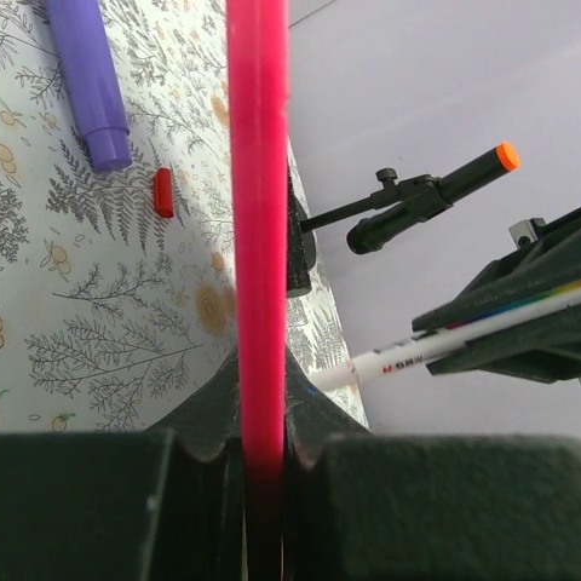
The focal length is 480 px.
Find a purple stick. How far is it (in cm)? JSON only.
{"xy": [75, 21], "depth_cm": 29.5}
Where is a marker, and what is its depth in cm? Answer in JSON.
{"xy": [425, 347], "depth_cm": 17.0}
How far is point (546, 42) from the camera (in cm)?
67.1
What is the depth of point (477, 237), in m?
0.701
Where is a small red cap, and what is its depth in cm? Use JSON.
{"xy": [164, 188], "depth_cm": 36.9}
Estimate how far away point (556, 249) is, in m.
0.167
